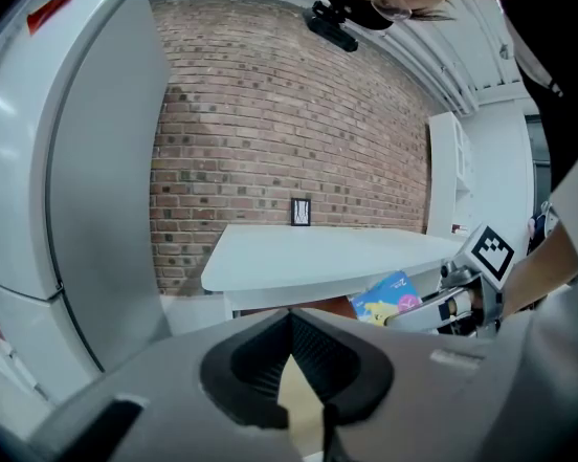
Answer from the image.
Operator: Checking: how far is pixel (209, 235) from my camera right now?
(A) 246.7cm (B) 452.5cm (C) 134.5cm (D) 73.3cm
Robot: (D)
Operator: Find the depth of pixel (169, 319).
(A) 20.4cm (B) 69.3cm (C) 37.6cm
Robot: (B)
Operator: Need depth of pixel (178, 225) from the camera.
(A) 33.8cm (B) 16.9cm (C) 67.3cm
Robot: (C)
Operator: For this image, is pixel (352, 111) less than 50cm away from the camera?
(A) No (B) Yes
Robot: (A)
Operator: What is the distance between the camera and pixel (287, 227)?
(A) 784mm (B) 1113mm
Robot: (A)
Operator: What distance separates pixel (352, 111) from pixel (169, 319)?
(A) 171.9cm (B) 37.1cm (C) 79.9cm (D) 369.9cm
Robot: (A)
